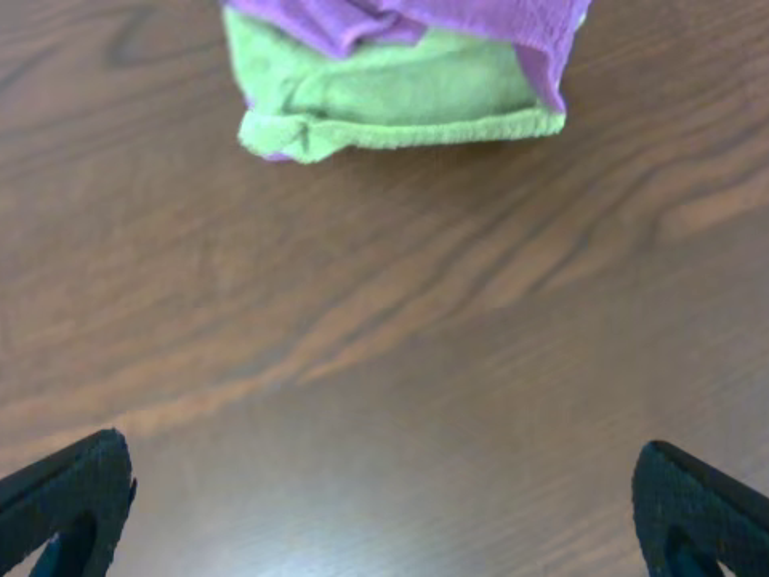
Would the purple cloth seen at (548, 26) need to move right to be level horizontally with the gripper, the gripper staying put? Yes or no?
=> no
quick one: does the green cloth seen at (438, 90) have to move left or right to line up with the gripper?
=> left
Along the gripper's pointing axis, does a displacement of 10cm leave the fingertips short of the plane level with the purple cloth seen at (548, 26)? Yes or no?
=> yes
